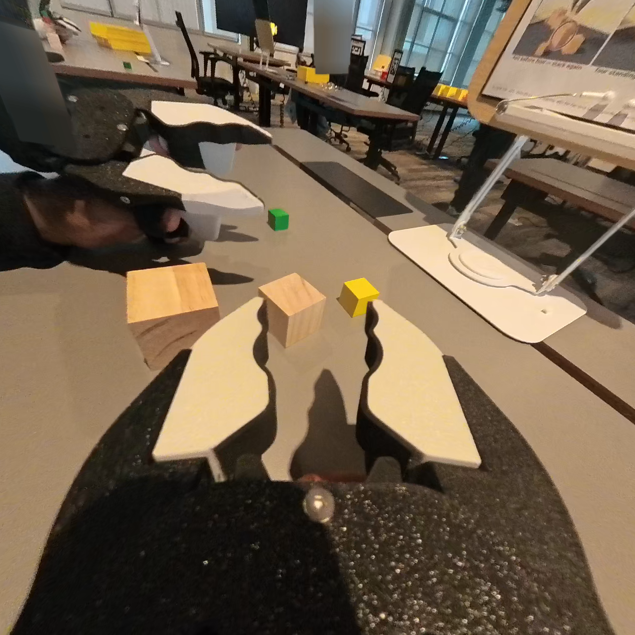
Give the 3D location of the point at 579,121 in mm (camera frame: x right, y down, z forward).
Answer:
(260, -194, 264)

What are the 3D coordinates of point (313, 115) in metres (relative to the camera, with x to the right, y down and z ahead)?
(-0.049, -2.198, 2.900)

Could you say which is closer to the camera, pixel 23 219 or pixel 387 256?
pixel 23 219

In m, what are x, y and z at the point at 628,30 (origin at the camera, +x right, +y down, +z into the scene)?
(0.284, -0.261, 0.243)

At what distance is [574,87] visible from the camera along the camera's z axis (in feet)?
0.90

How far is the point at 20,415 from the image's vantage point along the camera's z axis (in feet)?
0.51

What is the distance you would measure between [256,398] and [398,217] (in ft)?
1.46

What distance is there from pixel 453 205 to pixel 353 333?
105.13 inches

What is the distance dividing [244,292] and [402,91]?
4852mm

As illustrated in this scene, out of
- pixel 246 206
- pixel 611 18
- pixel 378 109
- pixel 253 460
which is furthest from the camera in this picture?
pixel 378 109

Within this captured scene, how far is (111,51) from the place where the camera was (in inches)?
66.44

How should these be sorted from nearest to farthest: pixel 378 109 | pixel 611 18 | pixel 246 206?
pixel 246 206 < pixel 611 18 < pixel 378 109

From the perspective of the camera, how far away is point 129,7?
4.50 m

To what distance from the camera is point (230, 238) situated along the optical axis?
32.2 cm

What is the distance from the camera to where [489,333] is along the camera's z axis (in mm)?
273

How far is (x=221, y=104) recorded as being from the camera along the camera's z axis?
377.0 cm

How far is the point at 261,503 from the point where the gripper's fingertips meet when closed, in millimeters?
105

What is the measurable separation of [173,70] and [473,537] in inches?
91.60

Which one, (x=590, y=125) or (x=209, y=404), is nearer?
(x=209, y=404)

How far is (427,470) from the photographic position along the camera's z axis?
0.06 m

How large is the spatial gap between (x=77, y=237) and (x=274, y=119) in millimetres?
4921

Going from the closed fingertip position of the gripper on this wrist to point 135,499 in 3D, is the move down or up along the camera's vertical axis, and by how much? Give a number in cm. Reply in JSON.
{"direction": "down", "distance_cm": 4.6}

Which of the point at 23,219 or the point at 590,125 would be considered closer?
the point at 23,219

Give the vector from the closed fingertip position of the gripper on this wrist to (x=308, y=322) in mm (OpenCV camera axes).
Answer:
(-7, 15, 75)

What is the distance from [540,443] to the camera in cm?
19.6

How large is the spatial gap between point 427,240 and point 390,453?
1.257 ft

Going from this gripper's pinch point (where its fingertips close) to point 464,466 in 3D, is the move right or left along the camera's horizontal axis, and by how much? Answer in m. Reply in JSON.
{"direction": "right", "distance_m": 0.033}
